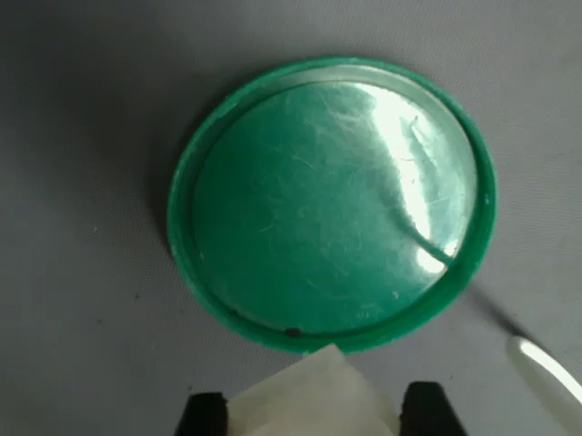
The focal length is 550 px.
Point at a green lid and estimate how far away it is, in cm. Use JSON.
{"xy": [332, 200], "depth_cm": 15.3}
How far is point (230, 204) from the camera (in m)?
0.15
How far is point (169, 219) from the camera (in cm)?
15.1
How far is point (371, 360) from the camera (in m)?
0.18
